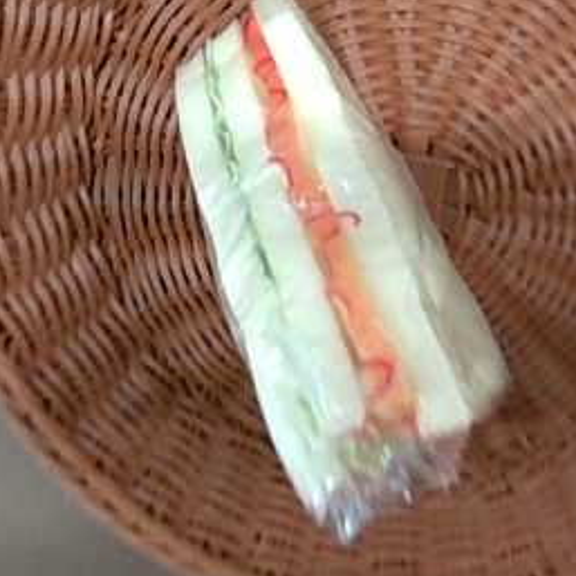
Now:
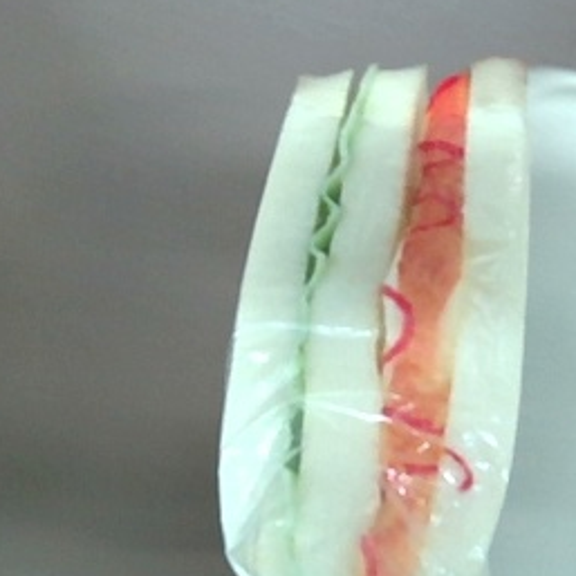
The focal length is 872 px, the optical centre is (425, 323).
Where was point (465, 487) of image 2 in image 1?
moved
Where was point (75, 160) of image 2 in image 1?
out of view
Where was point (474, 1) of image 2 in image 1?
out of view
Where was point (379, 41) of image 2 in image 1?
out of view
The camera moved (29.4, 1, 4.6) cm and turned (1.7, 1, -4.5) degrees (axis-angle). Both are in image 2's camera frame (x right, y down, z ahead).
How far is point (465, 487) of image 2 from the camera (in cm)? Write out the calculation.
Match in image 1: it moved, so can't triangulate
Depth by eye: about 12.6 cm
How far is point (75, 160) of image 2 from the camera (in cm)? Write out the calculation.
Match in image 1: out of view, so can't triangulate
Depth by eye: about 26.0 cm
